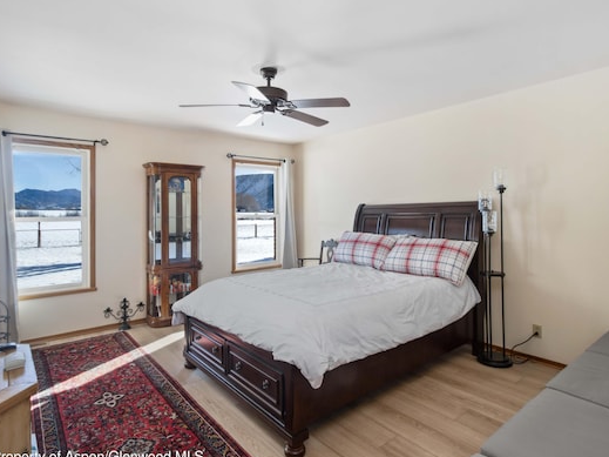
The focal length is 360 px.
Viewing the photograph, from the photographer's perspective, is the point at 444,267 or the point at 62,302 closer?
the point at 444,267

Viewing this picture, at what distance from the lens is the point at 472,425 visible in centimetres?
224

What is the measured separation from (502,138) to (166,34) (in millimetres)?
3015

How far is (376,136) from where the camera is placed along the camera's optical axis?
15.2 feet

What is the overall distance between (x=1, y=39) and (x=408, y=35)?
265 cm

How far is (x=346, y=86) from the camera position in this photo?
3.23 metres

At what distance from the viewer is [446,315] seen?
2.92 meters

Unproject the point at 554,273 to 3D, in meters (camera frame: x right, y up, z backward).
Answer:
(2.21, -0.39, -3.07)

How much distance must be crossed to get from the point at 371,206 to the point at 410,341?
222 cm

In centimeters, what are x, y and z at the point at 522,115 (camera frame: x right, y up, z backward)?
(203, 105, -324)

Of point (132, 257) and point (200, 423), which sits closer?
point (200, 423)

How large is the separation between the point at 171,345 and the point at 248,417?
1.65 m

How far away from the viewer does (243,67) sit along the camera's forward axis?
2.82m

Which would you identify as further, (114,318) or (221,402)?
(114,318)

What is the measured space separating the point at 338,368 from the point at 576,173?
2.56 m

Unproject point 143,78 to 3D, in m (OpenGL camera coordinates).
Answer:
(-1.33, 1.25, -3.03)

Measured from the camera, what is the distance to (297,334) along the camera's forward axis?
80.7 inches

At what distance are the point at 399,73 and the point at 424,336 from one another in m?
2.16

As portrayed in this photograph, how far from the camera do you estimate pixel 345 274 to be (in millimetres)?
3488

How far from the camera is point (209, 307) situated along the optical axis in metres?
2.79

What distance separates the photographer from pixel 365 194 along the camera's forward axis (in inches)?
188

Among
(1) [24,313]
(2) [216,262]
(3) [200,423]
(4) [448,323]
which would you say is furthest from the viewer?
(2) [216,262]

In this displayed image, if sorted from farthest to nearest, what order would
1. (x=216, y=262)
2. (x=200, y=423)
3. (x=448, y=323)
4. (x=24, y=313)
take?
1. (x=216, y=262)
2. (x=24, y=313)
3. (x=448, y=323)
4. (x=200, y=423)
